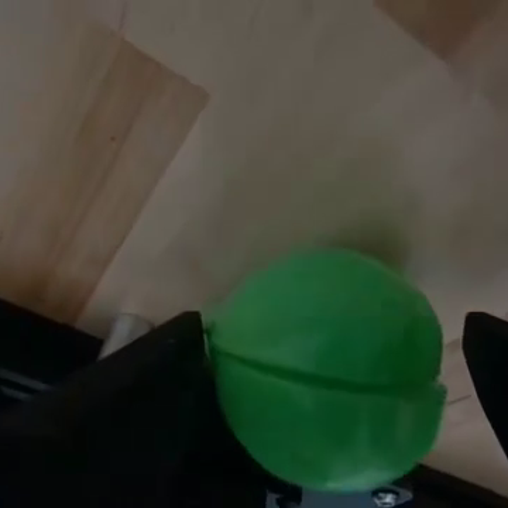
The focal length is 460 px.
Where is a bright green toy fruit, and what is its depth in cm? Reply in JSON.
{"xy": [325, 369], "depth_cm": 7.9}
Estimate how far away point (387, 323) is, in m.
0.083
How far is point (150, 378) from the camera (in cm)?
7.6
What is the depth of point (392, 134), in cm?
8.9
